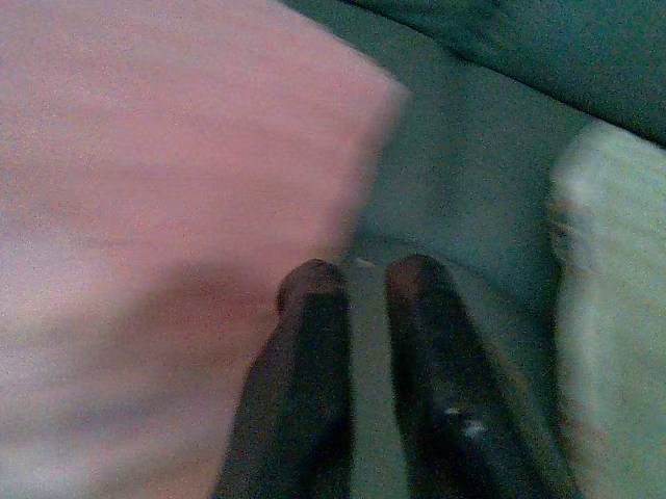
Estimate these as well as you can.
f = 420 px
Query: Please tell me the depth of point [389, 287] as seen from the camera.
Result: I'd estimate 3.6in.
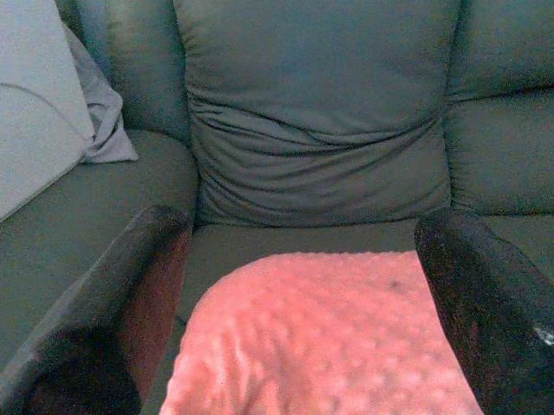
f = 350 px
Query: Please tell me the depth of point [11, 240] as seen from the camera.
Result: I'd estimate 13.8in.
